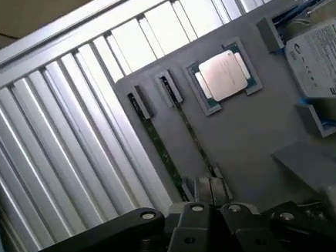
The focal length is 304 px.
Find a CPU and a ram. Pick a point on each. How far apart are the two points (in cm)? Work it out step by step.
CPU: pixel (223, 75), depth ≈ 30.2 cm
Ram: pixel (187, 132), depth ≈ 32.1 cm
Difference across the image ≈ 6.8 cm
Depth difference = 32.1 - 30.2 = 1.9 cm
Distance = √(difference across the image² + depth difference²) = √(6.8² + 1.9²) = 7.1 cm
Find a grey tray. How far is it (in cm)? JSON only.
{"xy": [252, 136], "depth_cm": 32.1}
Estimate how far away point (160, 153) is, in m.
0.302
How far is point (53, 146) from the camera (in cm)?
33.2
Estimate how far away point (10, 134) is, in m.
0.331
